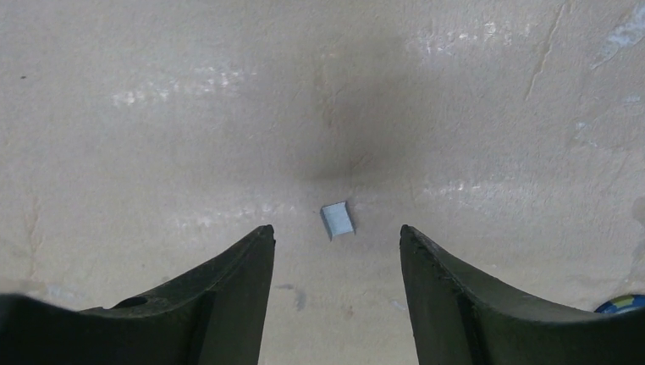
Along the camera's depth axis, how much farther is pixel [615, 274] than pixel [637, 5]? Around 4.4 cm deeper.
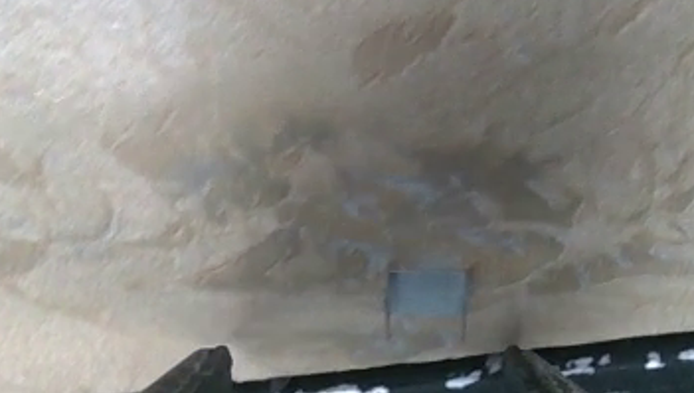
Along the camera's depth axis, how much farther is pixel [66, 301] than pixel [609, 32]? Around 5.0 cm deeper.
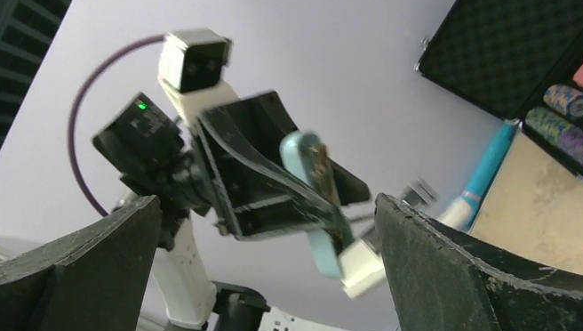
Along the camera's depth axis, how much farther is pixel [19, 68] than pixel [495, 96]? Around 169.9 cm deeper.
